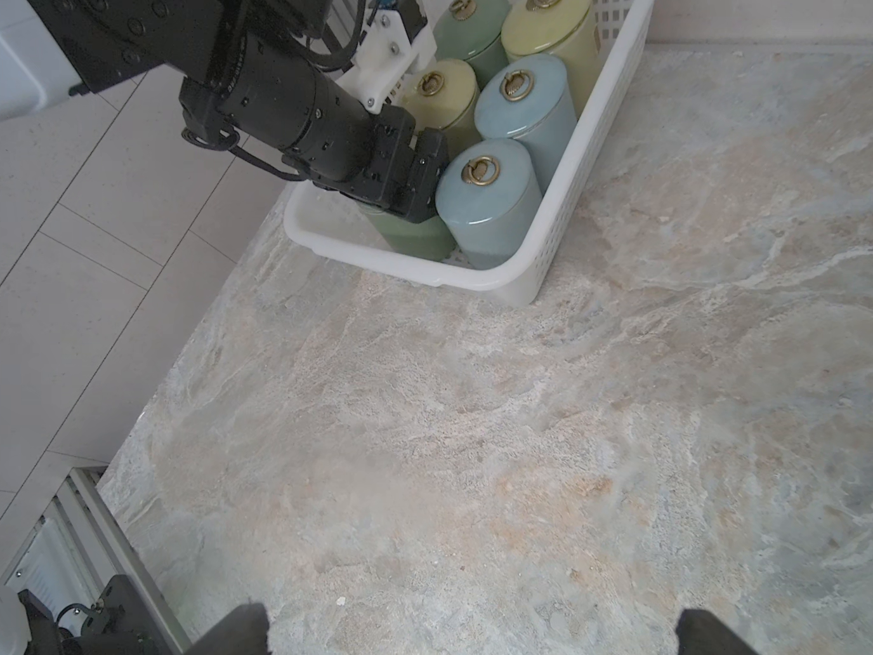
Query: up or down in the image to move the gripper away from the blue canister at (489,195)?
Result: Down.
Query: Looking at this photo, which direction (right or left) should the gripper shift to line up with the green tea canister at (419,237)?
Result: Left.
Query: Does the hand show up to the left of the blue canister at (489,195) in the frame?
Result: Yes.
